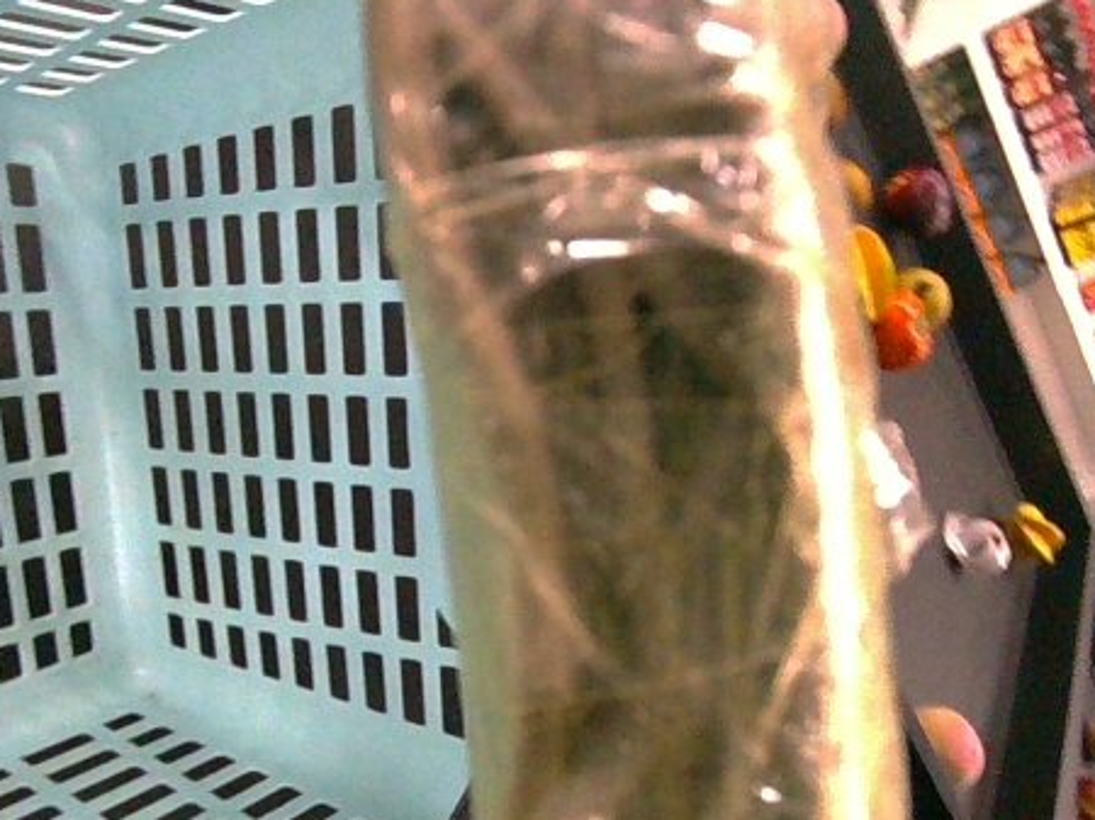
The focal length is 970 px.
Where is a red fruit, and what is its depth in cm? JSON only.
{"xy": [918, 198], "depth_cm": 125.6}
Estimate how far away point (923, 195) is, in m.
1.253
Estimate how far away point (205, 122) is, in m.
0.288
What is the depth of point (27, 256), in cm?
31.2
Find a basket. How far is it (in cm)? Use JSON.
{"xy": [86, 709], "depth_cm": 33.6}
